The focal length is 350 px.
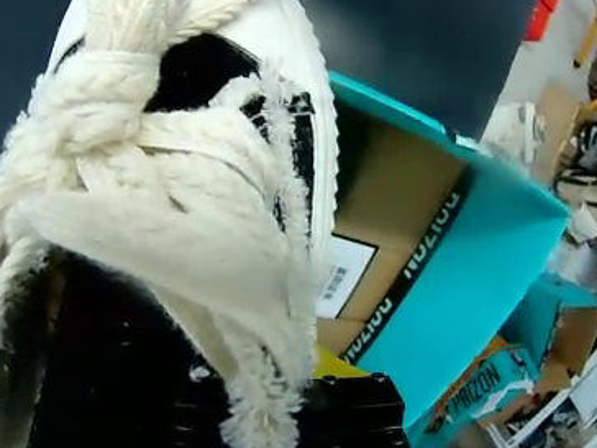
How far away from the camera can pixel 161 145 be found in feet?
0.203

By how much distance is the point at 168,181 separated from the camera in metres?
0.060

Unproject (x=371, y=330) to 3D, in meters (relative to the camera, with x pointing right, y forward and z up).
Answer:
(0.095, 0.429, -0.138)

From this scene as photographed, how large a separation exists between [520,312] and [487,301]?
1296 millimetres

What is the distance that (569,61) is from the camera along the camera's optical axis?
44.10 inches

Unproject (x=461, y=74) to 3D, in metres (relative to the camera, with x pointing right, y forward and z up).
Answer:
(0.176, 0.319, 0.160)

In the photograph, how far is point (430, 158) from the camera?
13.94 inches

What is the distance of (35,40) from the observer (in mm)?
218

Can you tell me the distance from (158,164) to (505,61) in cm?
41.6

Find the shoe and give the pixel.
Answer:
(161, 194)

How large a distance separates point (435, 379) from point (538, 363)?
1137mm

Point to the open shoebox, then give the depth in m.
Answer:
(453, 258), 0.349 m

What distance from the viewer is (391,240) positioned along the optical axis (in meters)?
0.395

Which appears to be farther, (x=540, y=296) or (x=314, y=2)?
(x=540, y=296)

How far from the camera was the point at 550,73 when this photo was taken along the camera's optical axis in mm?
1131

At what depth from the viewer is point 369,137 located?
0.333 meters

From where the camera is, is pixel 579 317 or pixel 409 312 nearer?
pixel 409 312

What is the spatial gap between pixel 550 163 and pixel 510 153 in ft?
0.857

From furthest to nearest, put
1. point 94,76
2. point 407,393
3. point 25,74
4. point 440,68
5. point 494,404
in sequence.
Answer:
point 494,404 → point 407,393 → point 440,68 → point 25,74 → point 94,76
